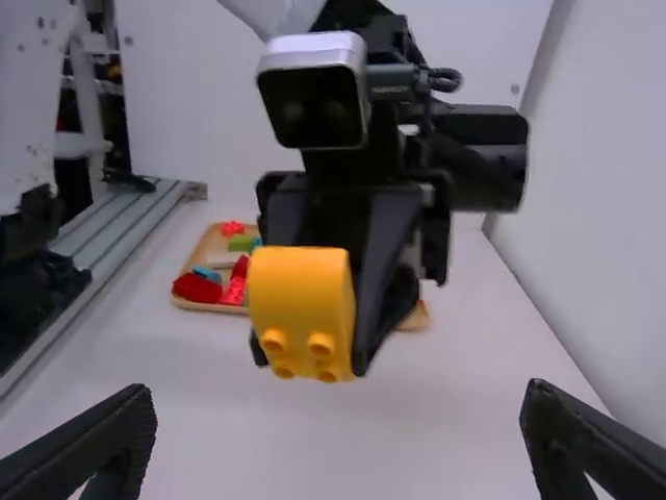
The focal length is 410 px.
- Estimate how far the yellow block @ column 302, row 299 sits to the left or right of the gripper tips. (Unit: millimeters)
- Left: 11 millimeters.
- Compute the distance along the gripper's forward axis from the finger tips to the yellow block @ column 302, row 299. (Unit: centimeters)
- Approximately 4 centimeters.
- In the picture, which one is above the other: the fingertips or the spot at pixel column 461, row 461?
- The fingertips.
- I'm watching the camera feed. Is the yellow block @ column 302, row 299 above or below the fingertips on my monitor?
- Above.
